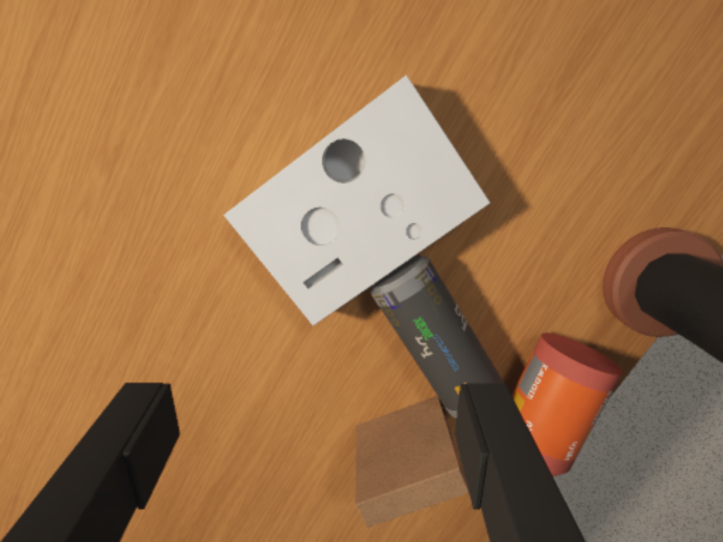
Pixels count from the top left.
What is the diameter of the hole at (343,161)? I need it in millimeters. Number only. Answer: 30
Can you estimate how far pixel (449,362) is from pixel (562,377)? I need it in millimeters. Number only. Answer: 86
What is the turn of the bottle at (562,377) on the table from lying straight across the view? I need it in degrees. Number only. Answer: 71
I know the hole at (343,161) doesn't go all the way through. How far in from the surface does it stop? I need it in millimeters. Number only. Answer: 29
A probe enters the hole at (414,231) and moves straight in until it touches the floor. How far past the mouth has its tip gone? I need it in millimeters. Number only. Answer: 4
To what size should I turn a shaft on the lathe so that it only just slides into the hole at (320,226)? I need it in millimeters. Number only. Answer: 28
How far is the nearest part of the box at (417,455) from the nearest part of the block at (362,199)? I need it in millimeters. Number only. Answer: 119
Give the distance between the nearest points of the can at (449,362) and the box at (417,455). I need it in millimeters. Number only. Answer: 4
